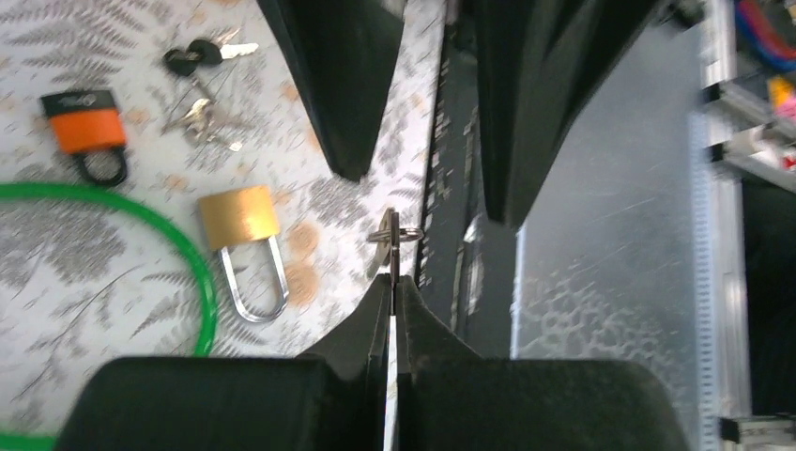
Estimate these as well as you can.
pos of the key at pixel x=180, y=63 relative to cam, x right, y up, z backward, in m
(-0.186, 0.141, -0.339)
